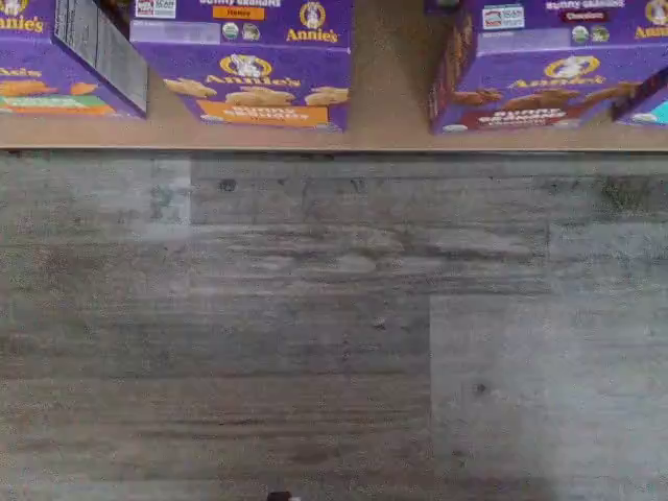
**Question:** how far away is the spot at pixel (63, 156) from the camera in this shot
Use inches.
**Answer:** 25.8

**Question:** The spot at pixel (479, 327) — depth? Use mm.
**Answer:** 648

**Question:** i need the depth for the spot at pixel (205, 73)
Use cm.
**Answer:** 43.6

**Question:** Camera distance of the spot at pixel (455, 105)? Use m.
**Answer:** 0.498

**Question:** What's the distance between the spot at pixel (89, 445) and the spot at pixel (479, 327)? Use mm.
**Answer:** 414

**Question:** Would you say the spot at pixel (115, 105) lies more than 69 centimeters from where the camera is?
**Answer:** Nope

